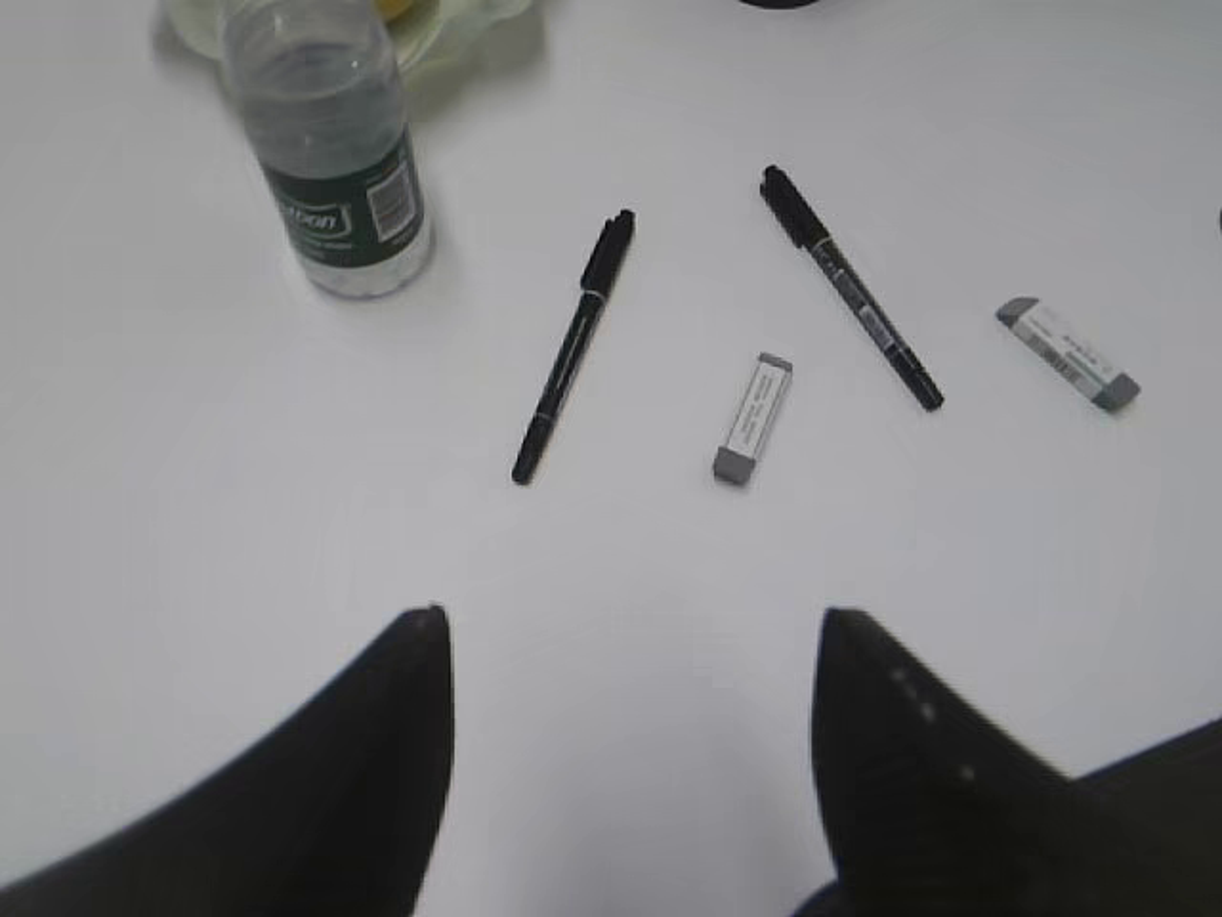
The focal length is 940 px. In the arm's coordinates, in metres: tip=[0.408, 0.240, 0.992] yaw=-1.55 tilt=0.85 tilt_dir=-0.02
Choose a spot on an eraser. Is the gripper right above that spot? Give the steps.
Eraser: pixel (736, 459)
Where the gripper would land: (590, 823)
Gap right in the image: about 0.055 m
Gap up in the image: about 0.132 m
Image right, in the arm's axes = (cos(yaw), sin(yaw)) = (cos(-1.55), sin(-1.55)) = (0.021, -1.000)
Image up, in the arm's axes = (-sin(yaw), cos(yaw)) = (1.000, 0.021)
Move = gap right * image right + gap up * image up = 0.055 * (0.021, -1.000) + 0.132 * (1.000, 0.021) = (0.133, -0.052) m
New position = tip + move = (0.408, 0.240) + (0.133, -0.052) = (0.541, 0.188) m
Distance to move = sqrt(0.133^2 + (-0.052)^2) = 0.143 m
Lined up (within 0.02 m)? 0.143 >= 0.02, so no
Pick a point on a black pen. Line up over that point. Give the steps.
Black pen: pixel (795, 214)
Where the gripper would land: (590, 823)
Gap right in the image: about 0.089 m
Gap up in the image: about 0.259 m
Image right, in the arm's axes = (cos(yaw), sin(yaw)) = (cos(-1.55), sin(-1.55)) = (0.021, -1.000)
Image up, in the arm's axes = (-sin(yaw), cos(yaw)) = (1.000, 0.021)
Move = gap right * image right + gap up * image up = 0.089 * (0.021, -1.000) + 0.259 * (1.000, 0.021) = (0.261, -0.084) m
New position = tip + move = (0.408, 0.240) + (0.261, -0.084) = (0.669, 0.156) m
Distance to move = sqrt(0.261^2 + (-0.084)^2) = 0.274 m
Already lined up (within 0.02 m)? 0.274 >= 0.02, so no
